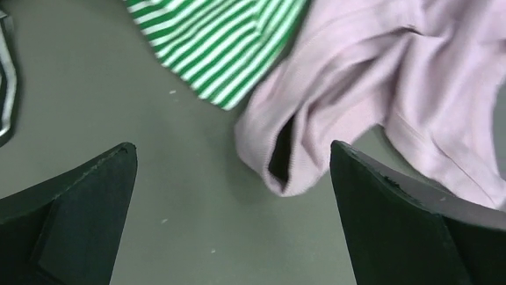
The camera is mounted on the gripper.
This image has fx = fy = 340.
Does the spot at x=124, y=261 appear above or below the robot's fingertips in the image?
below
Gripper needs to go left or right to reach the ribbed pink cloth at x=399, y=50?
right
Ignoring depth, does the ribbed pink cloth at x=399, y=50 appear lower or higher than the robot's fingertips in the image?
higher
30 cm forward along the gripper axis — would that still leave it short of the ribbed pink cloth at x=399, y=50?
nope
